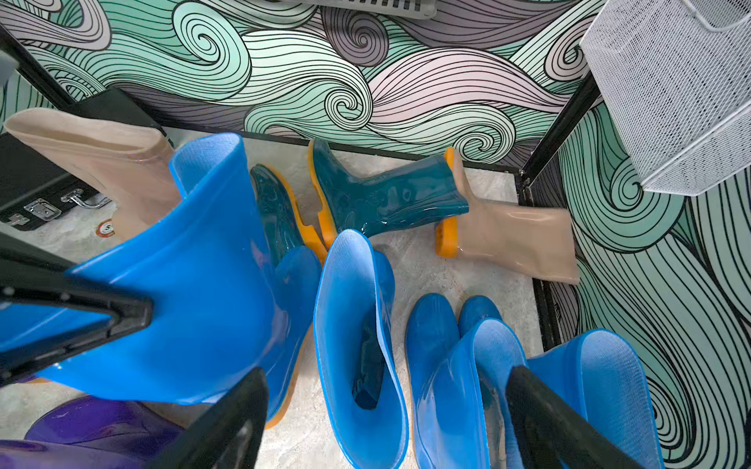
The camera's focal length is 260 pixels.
With two side-by-side cameras at this spot, which would have the bigger pixel offset between views: the beige boot near x=115, y=155 or the blue boot near x=233, y=305?
[1] the beige boot [2] the blue boot
2
If this photo were flipped vertically, top to bottom, would the blue boot near x=233, y=305 be on the left or right side of the beige boot near x=115, y=155?
[1] right [2] left
1
If the beige boot near x=115, y=155 slides right in the image, does the sideways gap between it and the blue boot near x=233, y=305 get smaller?
[1] yes [2] no
1
If this scene were split into depth-ordered layers for compositing, would the layer for the beige boot near x=115, y=155 sit below the layer for the blue boot near x=233, y=305?
[1] yes [2] no
1
